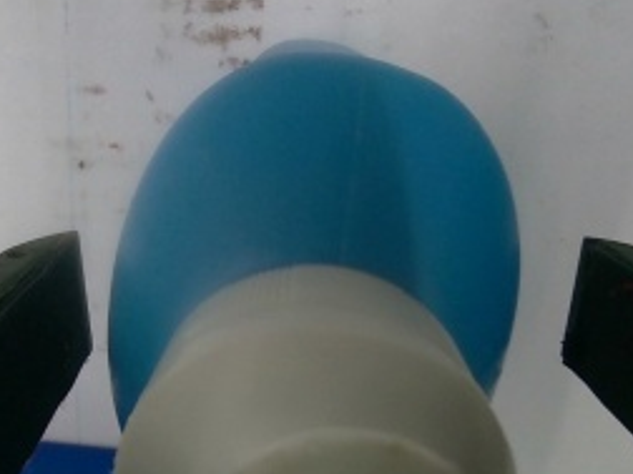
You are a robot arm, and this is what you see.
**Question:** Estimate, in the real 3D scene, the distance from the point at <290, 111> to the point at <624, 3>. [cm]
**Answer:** 20.6 centimeters or so.

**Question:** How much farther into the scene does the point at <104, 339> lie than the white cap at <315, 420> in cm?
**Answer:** 20.6 centimeters behind.

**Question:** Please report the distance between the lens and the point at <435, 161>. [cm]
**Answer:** Its depth is about 6.5 centimeters.

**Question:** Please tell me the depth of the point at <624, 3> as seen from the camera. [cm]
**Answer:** 21.4 centimeters or so.

